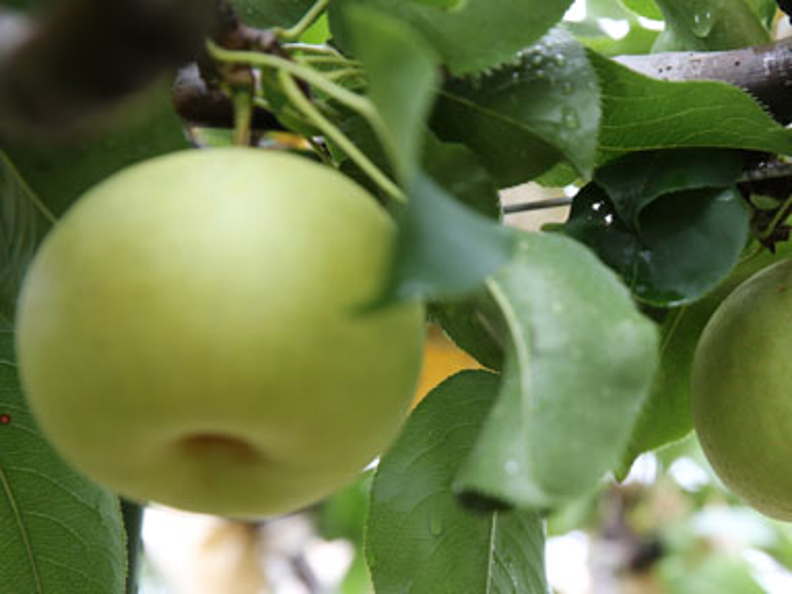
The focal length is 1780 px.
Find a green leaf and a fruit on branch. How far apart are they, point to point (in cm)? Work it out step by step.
Green leaf: pixel (559, 376), depth ≈ 39.7 cm
Fruit on branch: pixel (219, 335), depth ≈ 36.8 cm
Offset across the image ≈ 7.0 cm
Depth offset = 39.7 - 36.8 = 2.9 cm
Total distance = √(offset across the image² + depth offset²) = √(7.0² + 2.9²) = 7.6 cm
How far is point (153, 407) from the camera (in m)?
0.374
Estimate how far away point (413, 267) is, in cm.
34.4
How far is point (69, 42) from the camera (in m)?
0.321
